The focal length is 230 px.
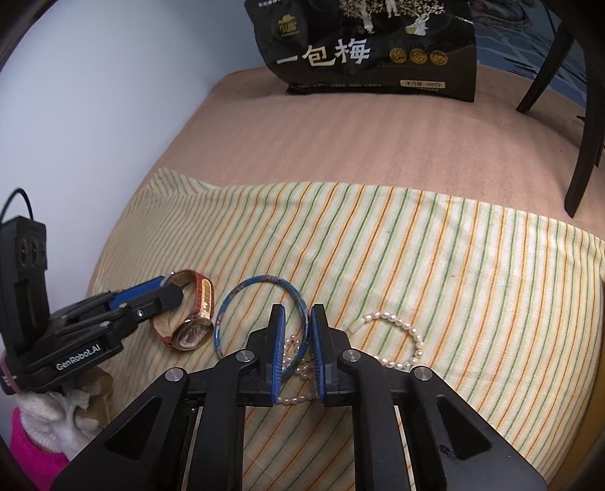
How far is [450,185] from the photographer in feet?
0.410

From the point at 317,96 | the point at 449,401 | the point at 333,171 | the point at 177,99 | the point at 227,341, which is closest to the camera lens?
the point at 449,401

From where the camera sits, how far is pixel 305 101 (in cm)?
23.2

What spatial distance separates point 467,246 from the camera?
10.4 cm

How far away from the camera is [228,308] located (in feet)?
0.489

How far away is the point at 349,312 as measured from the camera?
0.118 metres

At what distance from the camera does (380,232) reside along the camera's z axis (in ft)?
0.425

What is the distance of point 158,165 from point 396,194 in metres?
0.368

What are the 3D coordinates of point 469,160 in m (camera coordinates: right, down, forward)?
(0.125, -0.066, 0.126)

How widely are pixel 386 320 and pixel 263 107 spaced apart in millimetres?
287

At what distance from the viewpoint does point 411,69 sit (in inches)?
5.92

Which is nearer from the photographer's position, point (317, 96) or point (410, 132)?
point (410, 132)

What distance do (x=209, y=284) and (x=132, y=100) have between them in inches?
14.63

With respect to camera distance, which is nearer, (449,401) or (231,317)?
(449,401)

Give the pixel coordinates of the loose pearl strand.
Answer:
(393, 340)

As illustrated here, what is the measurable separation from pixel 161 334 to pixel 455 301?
18.9cm

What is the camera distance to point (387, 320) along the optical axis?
10.9 cm

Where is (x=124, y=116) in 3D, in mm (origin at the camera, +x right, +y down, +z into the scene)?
(-293, -227, 260)
